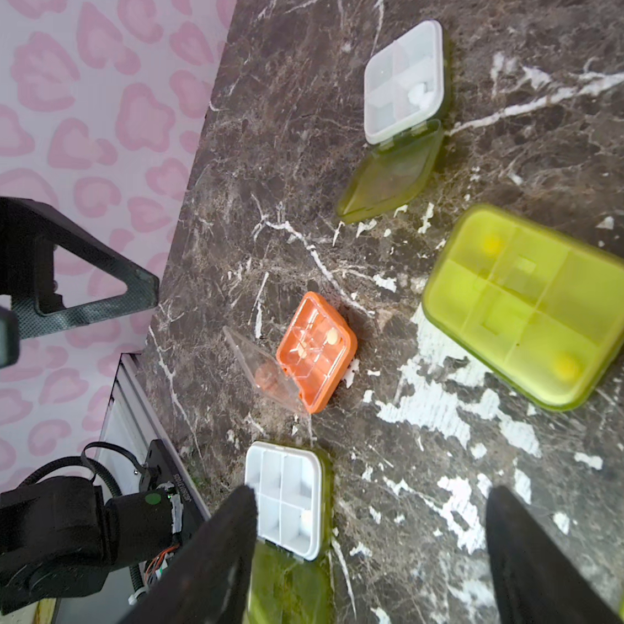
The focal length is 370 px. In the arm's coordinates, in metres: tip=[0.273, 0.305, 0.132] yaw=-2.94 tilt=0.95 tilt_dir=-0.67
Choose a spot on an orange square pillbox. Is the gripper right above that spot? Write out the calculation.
Orange square pillbox: at (334, 372)
Where the gripper would land: (537, 446)
Gap right in the picture ≈ -0.130 m
Gap up in the picture ≈ 0.034 m
Picture right, in the arm's axes = (cos(yaw), sin(yaw)) = (cos(-2.94), sin(-2.94)) = (-0.980, -0.200)
Picture up, in the arm's axes = (-sin(yaw), cos(yaw)) = (0.200, -0.980)
Move = gap right · picture right + gap up · picture up = -0.130 · (-0.980, -0.200) + 0.034 · (0.200, -0.980) = (0.134, -0.007) m
New position = tip + move = (0.273, 0.305) + (0.134, -0.007) = (0.407, 0.298) m
Length of the move = √(0.134² + (-0.007)²) = 0.134 m
Lined up (within 0.02 m)? 0.134 ≥ 0.02, so no
